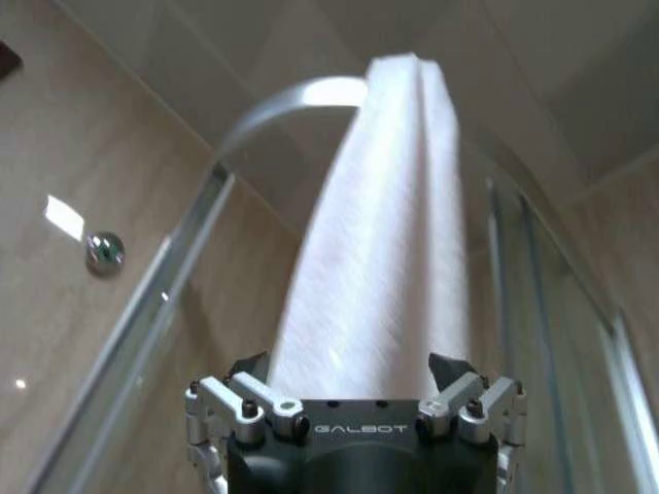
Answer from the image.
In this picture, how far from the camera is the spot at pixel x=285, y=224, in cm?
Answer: 135.3 cm
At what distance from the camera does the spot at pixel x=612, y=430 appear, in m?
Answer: 0.658 m
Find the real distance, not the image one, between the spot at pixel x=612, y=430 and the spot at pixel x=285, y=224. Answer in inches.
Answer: 42.4 in
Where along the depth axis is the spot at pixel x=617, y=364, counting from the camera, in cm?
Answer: 73.2 cm
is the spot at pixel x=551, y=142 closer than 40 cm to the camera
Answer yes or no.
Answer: no
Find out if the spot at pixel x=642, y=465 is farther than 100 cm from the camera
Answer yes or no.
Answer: no
